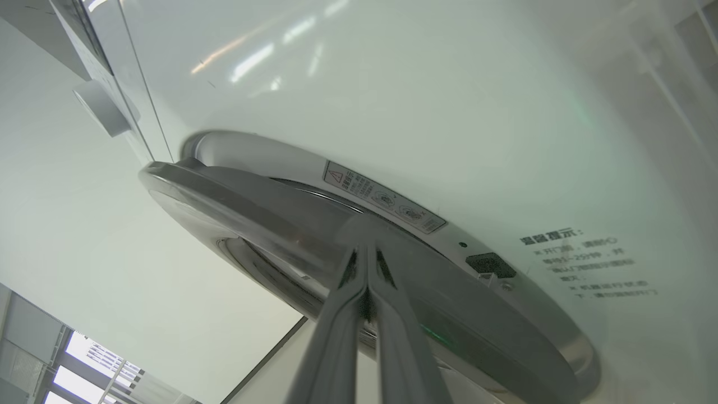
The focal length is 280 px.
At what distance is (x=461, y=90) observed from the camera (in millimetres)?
75

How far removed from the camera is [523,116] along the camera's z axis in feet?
0.237
